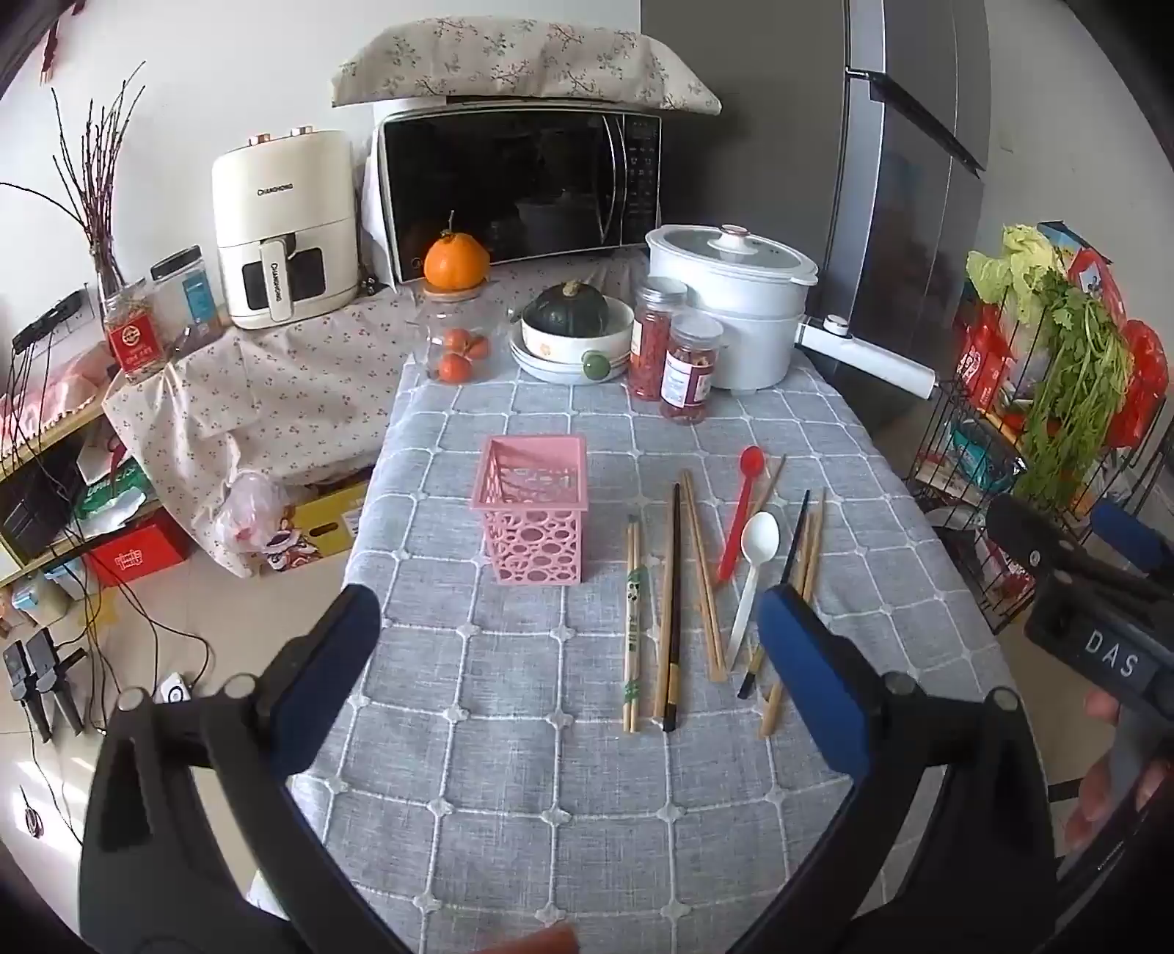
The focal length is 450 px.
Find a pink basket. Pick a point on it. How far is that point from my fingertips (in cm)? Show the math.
Where the fingertips would meet: pixel (566, 579), depth ≈ 13.1 cm
Pink basket: pixel (532, 481), depth ≈ 36.6 cm
Ahead = object depth − fingertip depth = 36.6 − 13.1 = 23.5 cm
Right of the fingertips ≈ -2.8 cm
Down from the fingertips ≈ -1.8 cm
Distance = √(ahead² + right² + down²) = √(23.5² + (-2.8)² + (-1.8)²) = 23.7 cm
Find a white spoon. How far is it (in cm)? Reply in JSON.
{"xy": [760, 534], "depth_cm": 38.0}
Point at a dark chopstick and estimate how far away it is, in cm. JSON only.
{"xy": [674, 607], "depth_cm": 33.0}
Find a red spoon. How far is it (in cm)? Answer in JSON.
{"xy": [752, 461], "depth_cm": 46.0}
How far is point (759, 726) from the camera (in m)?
0.252
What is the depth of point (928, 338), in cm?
88.8
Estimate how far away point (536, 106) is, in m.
0.491
